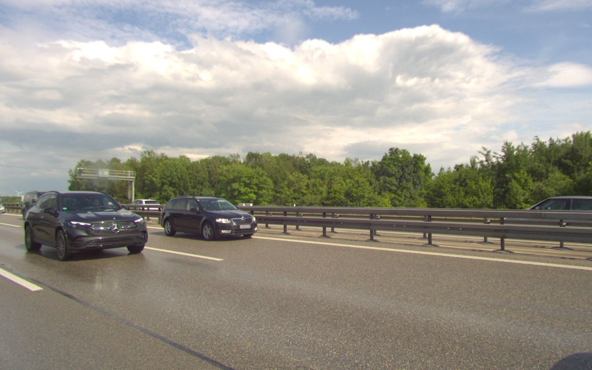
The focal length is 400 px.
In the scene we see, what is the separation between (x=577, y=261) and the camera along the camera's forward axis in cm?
805

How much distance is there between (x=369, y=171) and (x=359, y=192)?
12393 millimetres

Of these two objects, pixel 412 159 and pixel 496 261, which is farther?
pixel 412 159

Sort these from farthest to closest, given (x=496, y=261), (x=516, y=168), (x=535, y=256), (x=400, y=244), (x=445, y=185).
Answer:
1. (x=445, y=185)
2. (x=516, y=168)
3. (x=400, y=244)
4. (x=535, y=256)
5. (x=496, y=261)

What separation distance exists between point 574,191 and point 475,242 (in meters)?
24.6

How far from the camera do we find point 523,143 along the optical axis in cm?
5176

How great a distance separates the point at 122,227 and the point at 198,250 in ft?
6.52

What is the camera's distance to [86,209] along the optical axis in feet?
39.8

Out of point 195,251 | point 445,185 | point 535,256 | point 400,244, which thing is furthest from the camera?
point 445,185

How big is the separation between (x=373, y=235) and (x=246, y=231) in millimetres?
4605

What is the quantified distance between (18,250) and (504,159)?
5383 cm

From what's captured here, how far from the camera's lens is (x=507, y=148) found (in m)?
51.0

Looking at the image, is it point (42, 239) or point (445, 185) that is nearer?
point (42, 239)

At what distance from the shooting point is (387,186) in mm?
65235

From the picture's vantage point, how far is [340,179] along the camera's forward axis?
222 feet

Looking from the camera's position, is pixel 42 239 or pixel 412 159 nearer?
pixel 42 239

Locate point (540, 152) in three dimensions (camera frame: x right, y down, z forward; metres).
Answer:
(37.10, -4.76, 58.48)

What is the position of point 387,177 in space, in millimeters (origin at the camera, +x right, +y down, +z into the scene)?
(15627, -1169, 67005)

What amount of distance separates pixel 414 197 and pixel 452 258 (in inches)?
1884

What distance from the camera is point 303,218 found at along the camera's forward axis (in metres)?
14.2

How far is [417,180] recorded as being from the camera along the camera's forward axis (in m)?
66.9

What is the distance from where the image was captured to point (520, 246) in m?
10.9

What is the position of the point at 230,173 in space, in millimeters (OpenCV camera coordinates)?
(-11099, -1933, 68284)
